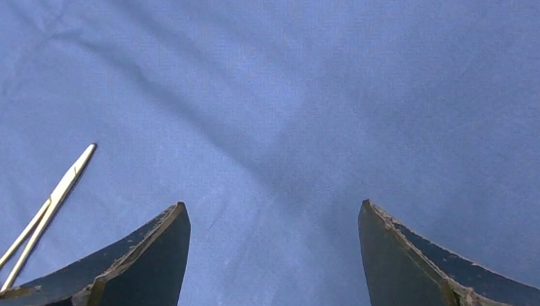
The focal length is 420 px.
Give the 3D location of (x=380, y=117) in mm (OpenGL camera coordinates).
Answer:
(58, 18, -218)

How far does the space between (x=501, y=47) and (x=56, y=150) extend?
26.1 cm

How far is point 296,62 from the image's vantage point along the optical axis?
9.24 inches

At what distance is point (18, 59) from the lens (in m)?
0.28

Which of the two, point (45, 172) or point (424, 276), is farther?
point (45, 172)

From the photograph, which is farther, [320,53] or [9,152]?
[9,152]

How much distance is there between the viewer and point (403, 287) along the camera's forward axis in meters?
0.10

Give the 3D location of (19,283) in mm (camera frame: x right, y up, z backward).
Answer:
(-154, -80, -258)

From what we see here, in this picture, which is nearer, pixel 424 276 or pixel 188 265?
pixel 424 276

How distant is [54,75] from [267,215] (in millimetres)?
169

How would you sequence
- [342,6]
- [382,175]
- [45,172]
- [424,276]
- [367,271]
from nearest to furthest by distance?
[424,276], [367,271], [382,175], [342,6], [45,172]

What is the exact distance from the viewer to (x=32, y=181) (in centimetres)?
26.7

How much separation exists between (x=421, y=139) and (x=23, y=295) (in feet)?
0.61

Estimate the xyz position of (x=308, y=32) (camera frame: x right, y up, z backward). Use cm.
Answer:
(2.2, 6.7, -23.6)

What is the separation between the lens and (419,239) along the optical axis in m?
0.11

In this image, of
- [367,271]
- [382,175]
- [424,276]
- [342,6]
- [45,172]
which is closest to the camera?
[424,276]

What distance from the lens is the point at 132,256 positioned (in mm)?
95

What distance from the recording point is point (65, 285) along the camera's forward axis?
0.08m

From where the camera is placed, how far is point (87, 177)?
10.14 inches

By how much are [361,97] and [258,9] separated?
8.1cm

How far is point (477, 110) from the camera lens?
0.677ft

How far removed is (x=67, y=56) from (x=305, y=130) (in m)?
0.17

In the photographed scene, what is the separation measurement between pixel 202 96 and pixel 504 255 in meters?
0.18
